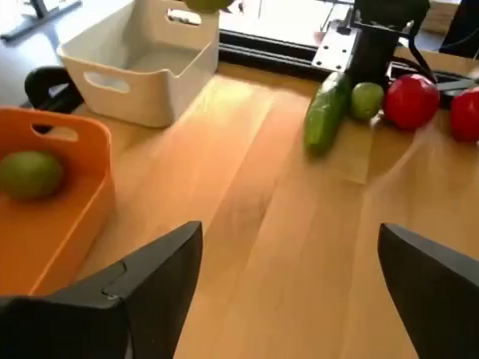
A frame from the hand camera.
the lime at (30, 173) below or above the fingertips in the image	above
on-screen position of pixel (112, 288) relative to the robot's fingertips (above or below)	below
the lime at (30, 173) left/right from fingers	left by 0.222m
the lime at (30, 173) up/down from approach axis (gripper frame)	down by 0.036m
